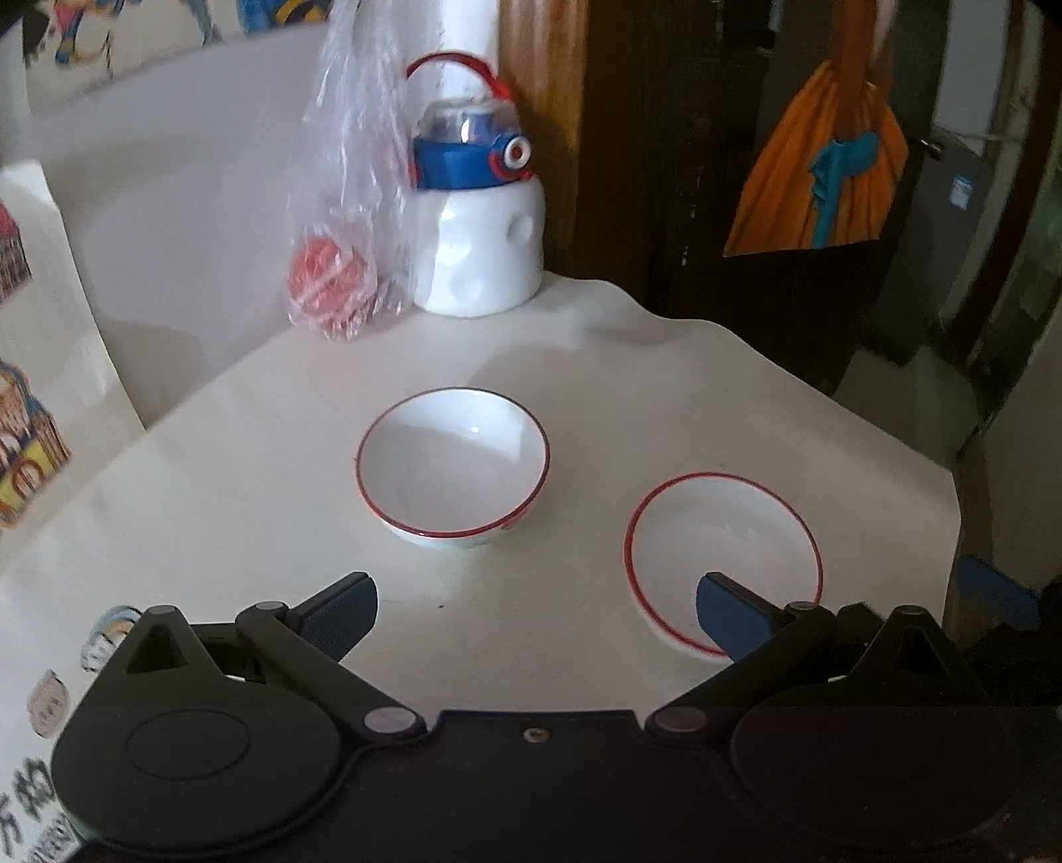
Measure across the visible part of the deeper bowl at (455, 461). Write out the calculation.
Physical span ≈ 8.9 cm
Opposite edges: (355, 458), (547, 472)
Span in pixels = sqrt((547 - 355)^2 + (472 - 458)^2) = 193 px
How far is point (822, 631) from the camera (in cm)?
8.0
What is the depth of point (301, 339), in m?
0.34
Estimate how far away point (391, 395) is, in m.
0.30
